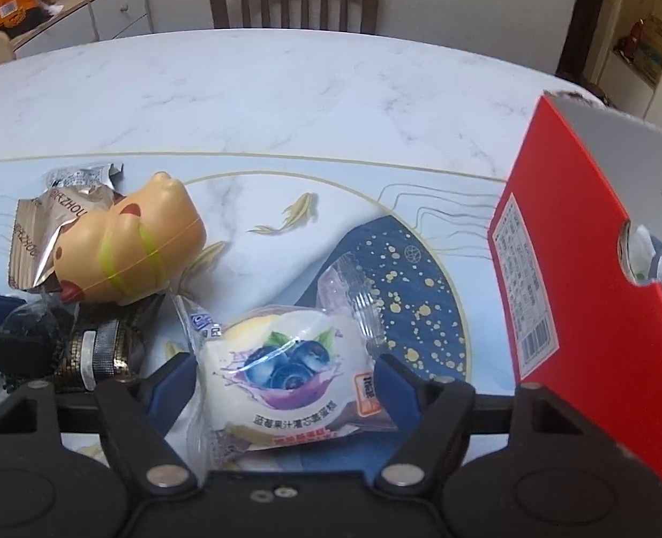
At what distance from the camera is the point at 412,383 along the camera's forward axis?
10.8cm

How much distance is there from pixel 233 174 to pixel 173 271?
0.421 ft

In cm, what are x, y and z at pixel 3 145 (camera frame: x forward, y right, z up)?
(30.7, -34.9, 13.6)

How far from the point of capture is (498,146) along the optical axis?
12.83 inches

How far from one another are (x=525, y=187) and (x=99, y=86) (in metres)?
0.45

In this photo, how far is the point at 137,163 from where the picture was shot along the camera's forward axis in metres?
0.28

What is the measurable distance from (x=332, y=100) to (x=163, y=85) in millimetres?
185

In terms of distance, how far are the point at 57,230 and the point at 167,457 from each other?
6.58 inches

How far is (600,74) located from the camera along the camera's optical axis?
84.69 inches

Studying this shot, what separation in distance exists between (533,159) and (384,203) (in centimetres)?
10.9

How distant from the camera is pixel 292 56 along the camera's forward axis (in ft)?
1.36

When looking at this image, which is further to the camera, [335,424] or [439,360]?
[439,360]

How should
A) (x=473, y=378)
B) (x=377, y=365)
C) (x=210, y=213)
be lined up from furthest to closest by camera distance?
(x=210, y=213) → (x=473, y=378) → (x=377, y=365)

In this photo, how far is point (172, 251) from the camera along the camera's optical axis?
165 millimetres

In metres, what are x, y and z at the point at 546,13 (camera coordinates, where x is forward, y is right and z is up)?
(0.875, 0.666, 0.748)

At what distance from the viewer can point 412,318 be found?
21.4 cm

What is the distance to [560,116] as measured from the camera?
0.16 metres

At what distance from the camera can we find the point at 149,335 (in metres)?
0.19

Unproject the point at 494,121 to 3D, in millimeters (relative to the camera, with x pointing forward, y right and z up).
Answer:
(355, 165, 145)

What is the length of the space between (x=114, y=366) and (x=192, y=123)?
24.1cm

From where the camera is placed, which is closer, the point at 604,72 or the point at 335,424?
the point at 335,424

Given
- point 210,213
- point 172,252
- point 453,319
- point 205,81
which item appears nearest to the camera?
point 172,252

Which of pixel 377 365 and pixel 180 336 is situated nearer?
pixel 377 365
